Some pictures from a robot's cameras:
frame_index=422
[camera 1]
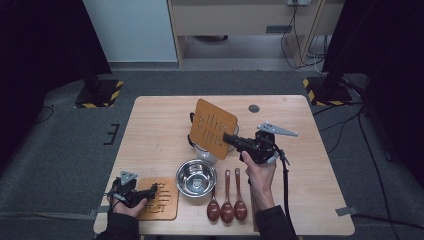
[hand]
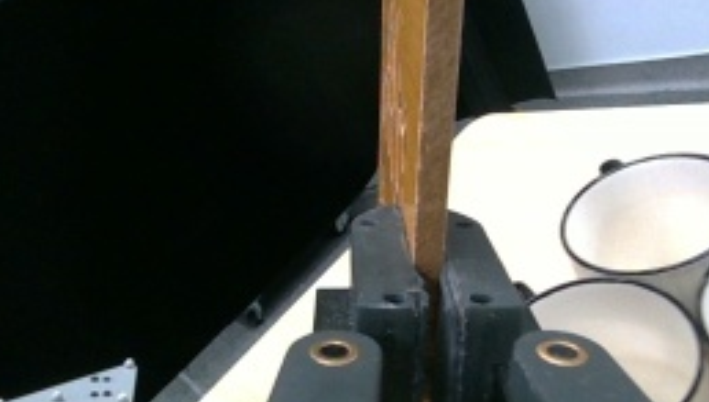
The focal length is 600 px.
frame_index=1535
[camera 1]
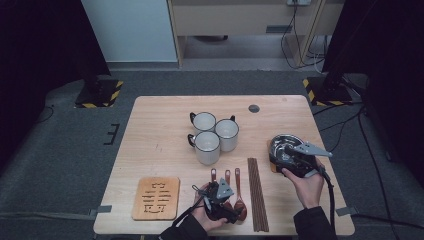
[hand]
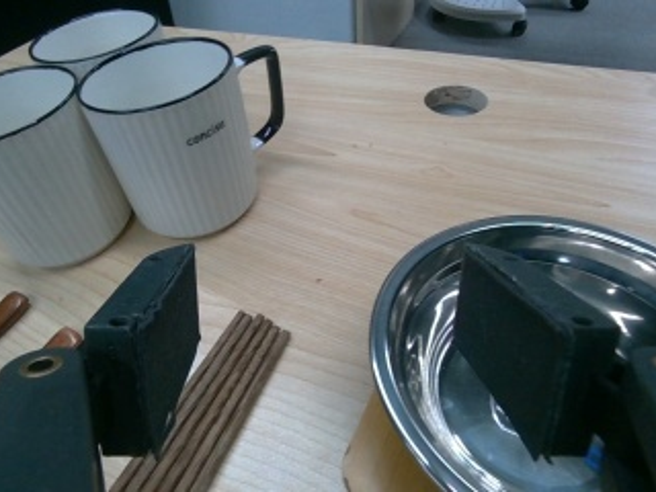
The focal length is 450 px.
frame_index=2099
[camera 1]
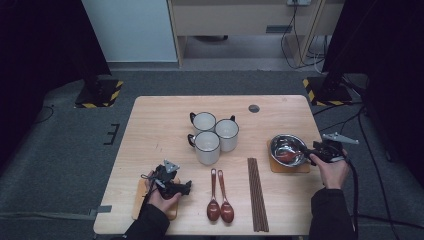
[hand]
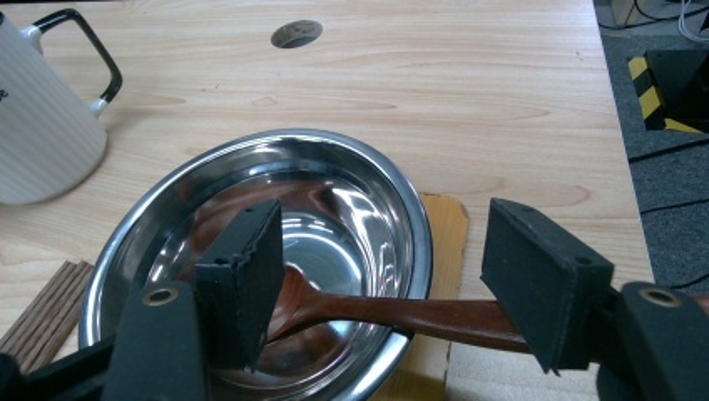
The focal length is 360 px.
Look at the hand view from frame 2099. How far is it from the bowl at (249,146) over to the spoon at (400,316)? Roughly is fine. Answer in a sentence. The bowl at (249,146) and the spoon at (400,316) sit about 5 inches from each other.
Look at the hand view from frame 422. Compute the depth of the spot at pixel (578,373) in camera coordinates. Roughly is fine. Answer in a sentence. The z-distance from the camera to the spot at pixel (578,373) is 3 inches.
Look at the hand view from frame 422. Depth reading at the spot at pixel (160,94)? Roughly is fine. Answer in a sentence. Measured from the camera, the spot at pixel (160,94) is 51 inches away.
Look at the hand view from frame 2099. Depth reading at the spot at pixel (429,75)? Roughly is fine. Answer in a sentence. The distance between the camera and the spot at pixel (429,75) comes out to 11 inches.
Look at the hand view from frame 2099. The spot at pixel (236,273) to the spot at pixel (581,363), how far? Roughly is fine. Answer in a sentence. A string stretched from the spot at pixel (236,273) to the spot at pixel (581,363) would measure 3 inches.
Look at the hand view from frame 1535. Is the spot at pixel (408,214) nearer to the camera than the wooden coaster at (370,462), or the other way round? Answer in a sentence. When the wooden coaster at (370,462) and the spot at pixel (408,214) are compared by distance to the camera, the closer is the wooden coaster at (370,462).
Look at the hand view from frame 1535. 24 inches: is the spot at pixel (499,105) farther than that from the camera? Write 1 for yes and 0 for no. 0
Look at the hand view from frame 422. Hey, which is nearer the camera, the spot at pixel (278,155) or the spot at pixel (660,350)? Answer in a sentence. Between the spot at pixel (278,155) and the spot at pixel (660,350), the one closer to the camera is the spot at pixel (660,350).
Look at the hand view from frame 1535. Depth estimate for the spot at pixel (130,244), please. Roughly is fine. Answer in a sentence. The spot at pixel (130,244) is at a depth of 11 inches.
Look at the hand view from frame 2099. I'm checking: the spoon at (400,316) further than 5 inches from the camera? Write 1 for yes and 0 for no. 0
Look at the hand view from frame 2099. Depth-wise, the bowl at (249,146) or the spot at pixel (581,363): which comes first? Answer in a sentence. Out of the bowl at (249,146) and the spot at pixel (581,363), closest to the camera is the spot at pixel (581,363).
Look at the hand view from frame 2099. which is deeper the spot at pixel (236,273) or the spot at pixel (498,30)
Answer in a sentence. Seen from the camera, of the spot at pixel (236,273) and the spot at pixel (498,30) the further one is the spot at pixel (498,30).
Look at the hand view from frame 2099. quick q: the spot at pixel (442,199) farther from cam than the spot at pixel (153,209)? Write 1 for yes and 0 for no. 1
